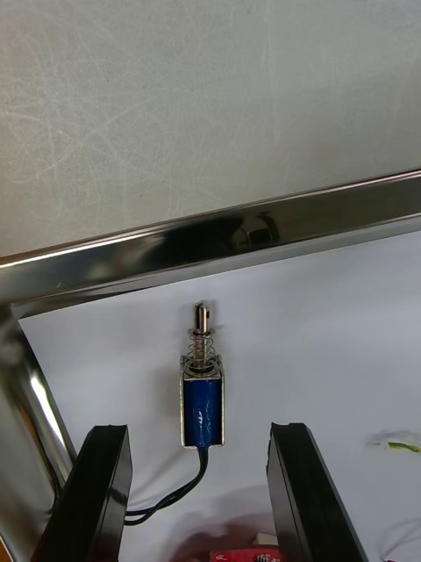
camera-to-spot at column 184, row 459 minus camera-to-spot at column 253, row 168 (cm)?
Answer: 2.7 centimeters behind.
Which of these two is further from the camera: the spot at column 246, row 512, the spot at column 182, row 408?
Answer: The more distant is the spot at column 246, row 512.
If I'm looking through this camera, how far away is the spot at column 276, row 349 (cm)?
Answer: Estimated at 12.7 centimeters.
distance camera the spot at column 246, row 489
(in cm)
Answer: Close to 14.4 centimeters.
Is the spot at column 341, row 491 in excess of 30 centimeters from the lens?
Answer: No.
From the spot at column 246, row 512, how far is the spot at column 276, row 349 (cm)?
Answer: It comes to 7.9 centimeters.
